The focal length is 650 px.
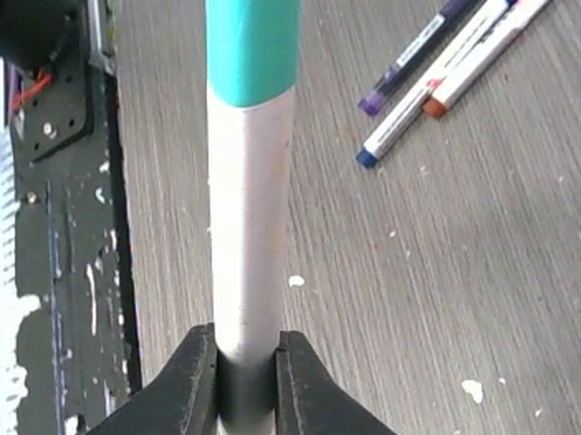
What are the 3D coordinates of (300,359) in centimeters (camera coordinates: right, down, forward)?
(0.2, 2.6, 11.8)

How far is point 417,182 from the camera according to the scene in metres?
0.32

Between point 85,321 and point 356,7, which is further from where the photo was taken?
point 85,321

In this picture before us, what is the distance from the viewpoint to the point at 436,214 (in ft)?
1.02

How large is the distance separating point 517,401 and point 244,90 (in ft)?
0.74

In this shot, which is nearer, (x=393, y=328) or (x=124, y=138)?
(x=393, y=328)

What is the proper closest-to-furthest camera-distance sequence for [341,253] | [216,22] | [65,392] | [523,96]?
[216,22], [523,96], [341,253], [65,392]

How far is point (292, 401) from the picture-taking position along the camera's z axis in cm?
9.7

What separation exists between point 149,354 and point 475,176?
0.21 m

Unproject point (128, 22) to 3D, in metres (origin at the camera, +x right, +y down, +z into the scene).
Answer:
(-0.120, -0.144, 0.485)

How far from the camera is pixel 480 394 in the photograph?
0.901 ft

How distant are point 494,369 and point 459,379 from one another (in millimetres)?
16

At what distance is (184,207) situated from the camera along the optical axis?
15.76 inches

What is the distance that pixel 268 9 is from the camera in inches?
3.17

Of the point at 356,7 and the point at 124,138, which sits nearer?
the point at 356,7

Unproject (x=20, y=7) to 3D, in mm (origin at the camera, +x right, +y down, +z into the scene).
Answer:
(-192, -149, 463)

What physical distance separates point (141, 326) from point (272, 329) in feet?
0.95

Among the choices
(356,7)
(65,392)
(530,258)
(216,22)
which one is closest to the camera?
(216,22)

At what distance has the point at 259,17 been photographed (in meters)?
0.08

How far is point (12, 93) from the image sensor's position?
0.54 m

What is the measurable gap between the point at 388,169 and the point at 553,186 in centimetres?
7.9

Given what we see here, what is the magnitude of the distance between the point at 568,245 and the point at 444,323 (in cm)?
6.1

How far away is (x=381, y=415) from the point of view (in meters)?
0.29
